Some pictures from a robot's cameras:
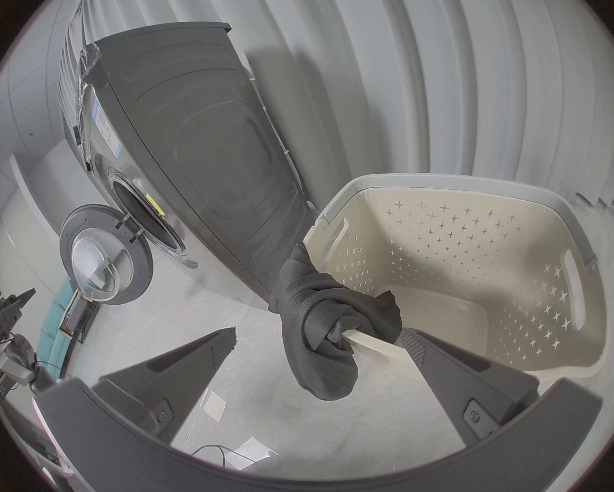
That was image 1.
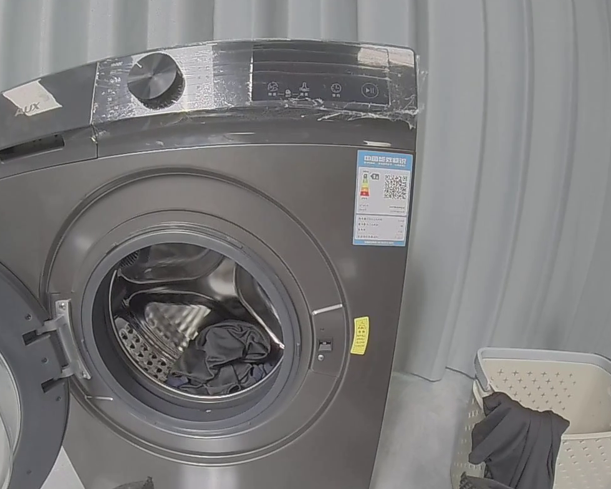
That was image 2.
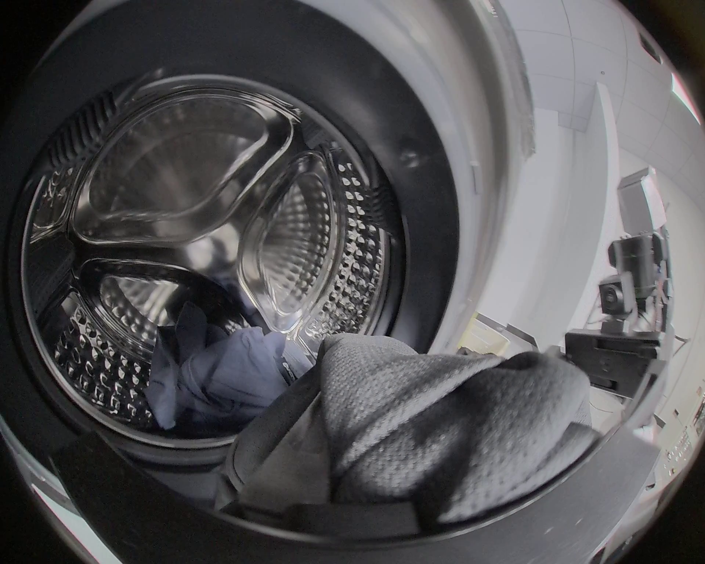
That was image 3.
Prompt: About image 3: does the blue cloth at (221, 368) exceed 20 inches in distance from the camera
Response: No

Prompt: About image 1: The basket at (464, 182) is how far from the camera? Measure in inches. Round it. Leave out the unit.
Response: 8

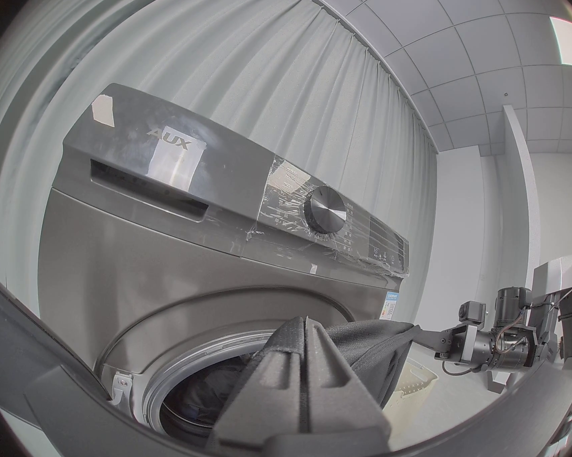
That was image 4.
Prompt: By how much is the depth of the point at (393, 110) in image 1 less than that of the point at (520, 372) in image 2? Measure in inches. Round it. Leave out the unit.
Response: 7

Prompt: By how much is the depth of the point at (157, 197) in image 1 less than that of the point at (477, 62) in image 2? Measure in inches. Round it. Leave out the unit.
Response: 24

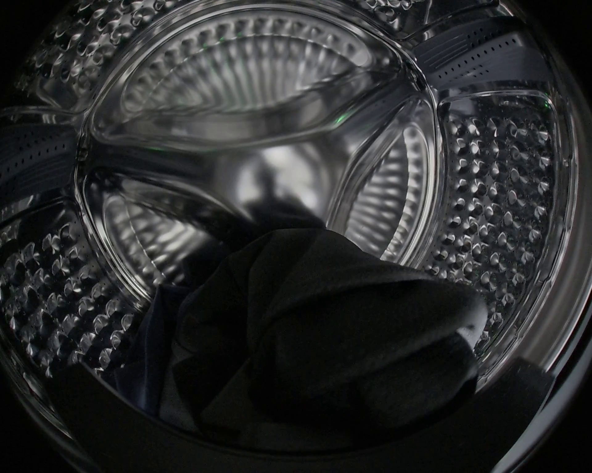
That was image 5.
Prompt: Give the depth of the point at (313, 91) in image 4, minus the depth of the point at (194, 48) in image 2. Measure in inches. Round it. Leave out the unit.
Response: 21

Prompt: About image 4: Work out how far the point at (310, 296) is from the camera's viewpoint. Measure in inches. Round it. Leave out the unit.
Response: 9

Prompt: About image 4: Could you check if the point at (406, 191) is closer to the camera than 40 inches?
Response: No

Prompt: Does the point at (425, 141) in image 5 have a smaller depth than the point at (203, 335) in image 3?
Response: Yes

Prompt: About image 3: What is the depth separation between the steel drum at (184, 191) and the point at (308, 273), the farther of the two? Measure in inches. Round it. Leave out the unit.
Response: 9

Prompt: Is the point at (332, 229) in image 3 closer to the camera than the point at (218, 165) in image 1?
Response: No

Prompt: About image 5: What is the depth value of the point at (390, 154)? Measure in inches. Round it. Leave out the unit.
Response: 6

